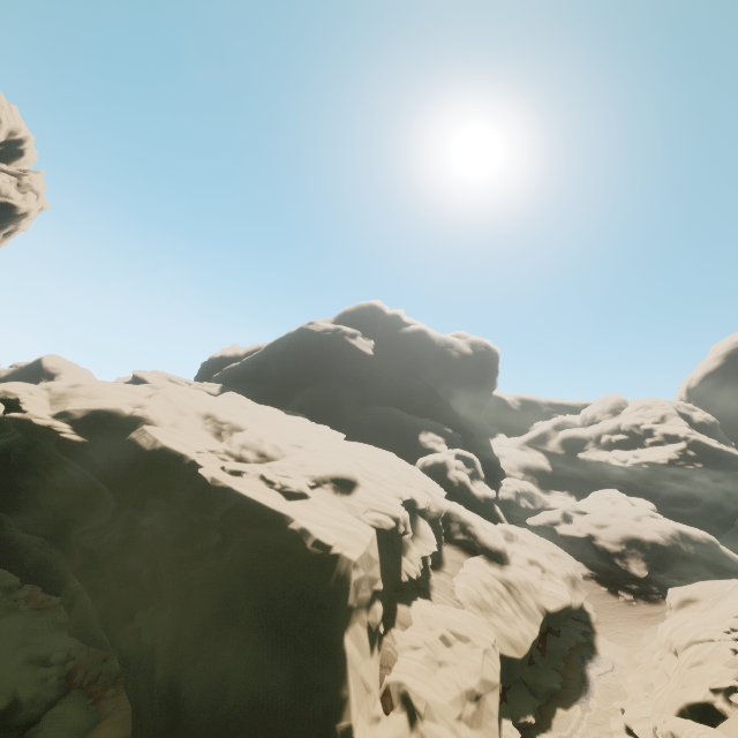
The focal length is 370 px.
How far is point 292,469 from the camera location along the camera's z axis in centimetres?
2117

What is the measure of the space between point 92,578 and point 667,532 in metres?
49.5

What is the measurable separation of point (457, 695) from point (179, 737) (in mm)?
10211

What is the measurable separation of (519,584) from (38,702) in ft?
88.2

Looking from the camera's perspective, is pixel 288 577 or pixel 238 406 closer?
pixel 288 577

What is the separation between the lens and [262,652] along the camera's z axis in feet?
42.3

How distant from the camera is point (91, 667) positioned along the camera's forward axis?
60.7ft

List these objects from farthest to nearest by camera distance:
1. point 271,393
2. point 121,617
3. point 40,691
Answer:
point 271,393
point 40,691
point 121,617

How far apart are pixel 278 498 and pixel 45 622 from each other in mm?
17997

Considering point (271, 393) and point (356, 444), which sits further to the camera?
point (271, 393)

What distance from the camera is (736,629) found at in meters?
19.3

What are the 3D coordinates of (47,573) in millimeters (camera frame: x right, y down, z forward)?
(-17542, 11180, 20156)

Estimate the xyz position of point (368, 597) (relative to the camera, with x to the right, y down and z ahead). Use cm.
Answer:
(-3, 993, 1600)

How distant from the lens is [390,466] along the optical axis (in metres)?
26.7

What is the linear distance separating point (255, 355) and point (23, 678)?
46519 mm

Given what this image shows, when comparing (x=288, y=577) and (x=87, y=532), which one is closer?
(x=288, y=577)

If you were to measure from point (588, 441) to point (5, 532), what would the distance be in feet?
272

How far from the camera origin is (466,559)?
86.4 ft

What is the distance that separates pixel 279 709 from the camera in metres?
11.8

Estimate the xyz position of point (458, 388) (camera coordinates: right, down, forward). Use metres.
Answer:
(15.82, 3.37, 65.31)

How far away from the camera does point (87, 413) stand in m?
19.9

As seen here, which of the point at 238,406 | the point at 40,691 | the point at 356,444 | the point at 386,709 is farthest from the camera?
the point at 356,444
